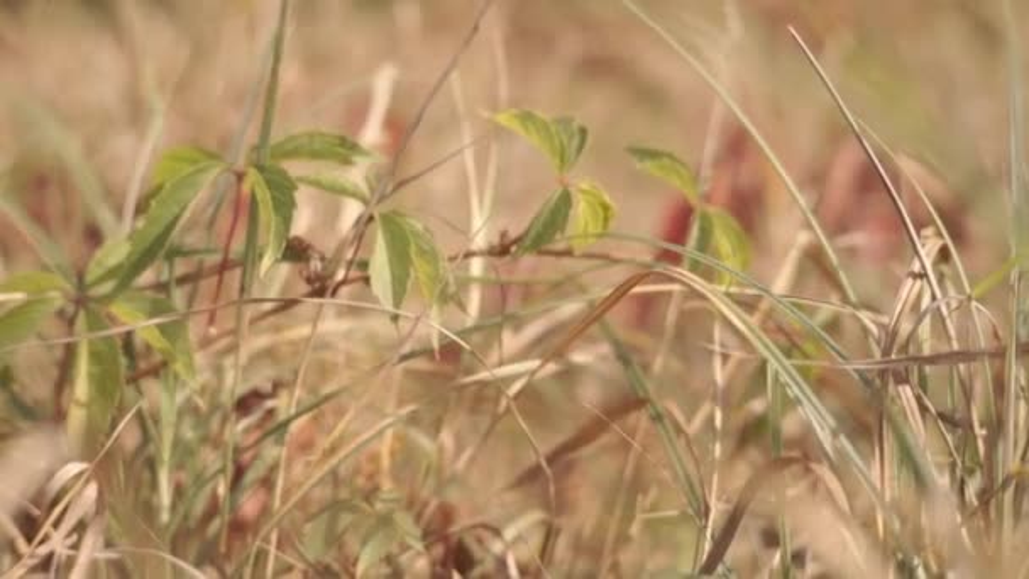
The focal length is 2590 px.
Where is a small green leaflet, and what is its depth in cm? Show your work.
Location: (93, 383)
Edge pixels: (88, 452), (99, 312)
Size in the image = sqrt((99 - 88)^2 + (452 - 312)^2) = 140 px
Real size ≈ 4.9 cm
Depth = focal length * real size / size in the image = 2590 * 4.9 / 140 = 90.7 cm
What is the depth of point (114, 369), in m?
0.894
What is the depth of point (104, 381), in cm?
89.5
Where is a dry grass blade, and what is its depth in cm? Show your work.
Location: (579, 439)
Edge pixels: (505, 488), (640, 398)
Size in the image = sqrt((640 - 505)^2 + (488 - 398)^2) = 162 px
Real size ≈ 6.2 cm
Depth = focal length * real size / size in the image = 2590 * 6.2 / 162 = 99.1 cm
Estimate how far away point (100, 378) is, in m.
0.896
